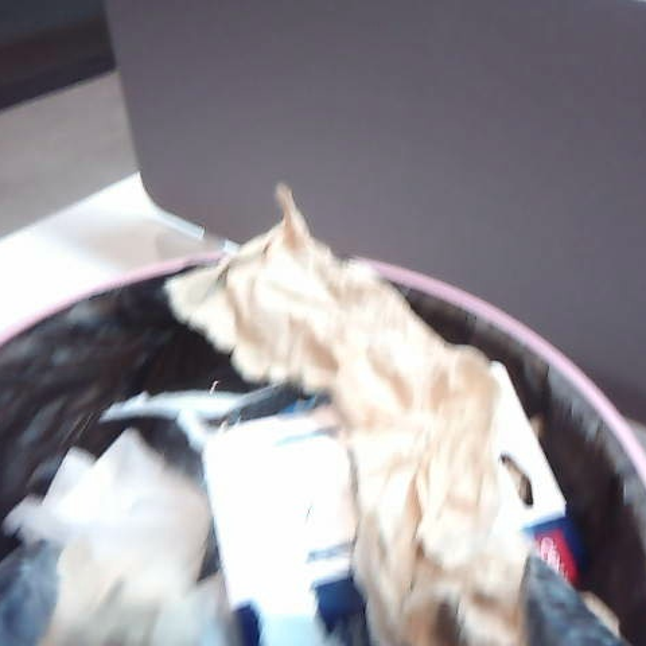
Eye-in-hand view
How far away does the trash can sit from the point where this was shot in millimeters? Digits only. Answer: 227
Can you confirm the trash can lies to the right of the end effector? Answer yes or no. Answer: no
